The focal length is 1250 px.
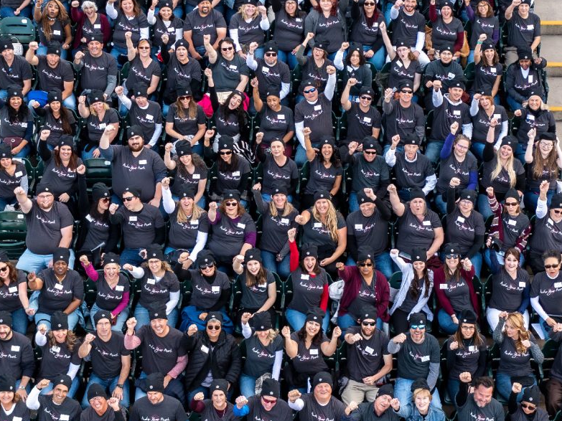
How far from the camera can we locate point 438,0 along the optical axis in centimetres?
1757

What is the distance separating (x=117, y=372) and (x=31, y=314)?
124 cm

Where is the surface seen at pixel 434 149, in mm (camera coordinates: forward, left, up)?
(15875, -1956, 777)

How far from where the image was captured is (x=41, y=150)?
51.1 feet

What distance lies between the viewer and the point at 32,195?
15573 millimetres

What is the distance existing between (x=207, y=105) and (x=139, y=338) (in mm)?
3976

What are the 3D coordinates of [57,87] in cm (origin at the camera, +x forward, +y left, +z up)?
(1660, 297, 163)

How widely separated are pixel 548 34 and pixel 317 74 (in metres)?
4.05

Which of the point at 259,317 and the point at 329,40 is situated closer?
the point at 259,317

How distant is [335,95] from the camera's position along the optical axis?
54.0ft

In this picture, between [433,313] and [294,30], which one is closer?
[433,313]

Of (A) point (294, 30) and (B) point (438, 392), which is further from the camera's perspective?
(A) point (294, 30)

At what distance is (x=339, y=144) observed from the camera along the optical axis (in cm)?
1599

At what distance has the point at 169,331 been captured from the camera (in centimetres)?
1353

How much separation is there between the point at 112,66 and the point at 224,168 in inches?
99.5

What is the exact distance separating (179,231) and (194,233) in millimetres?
187

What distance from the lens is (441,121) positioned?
51.9 feet

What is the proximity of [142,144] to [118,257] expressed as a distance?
1.74 metres

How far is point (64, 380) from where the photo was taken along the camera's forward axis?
513 inches

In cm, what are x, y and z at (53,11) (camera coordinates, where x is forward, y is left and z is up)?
(1707, 311, 272)

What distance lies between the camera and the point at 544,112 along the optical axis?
1572 centimetres
